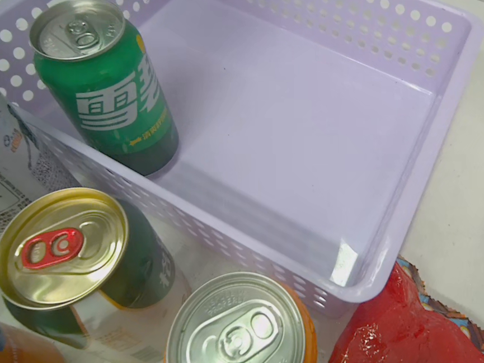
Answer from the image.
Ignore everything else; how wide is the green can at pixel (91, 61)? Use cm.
6.2 centimetres.
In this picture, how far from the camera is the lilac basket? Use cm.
37.6 centimetres.
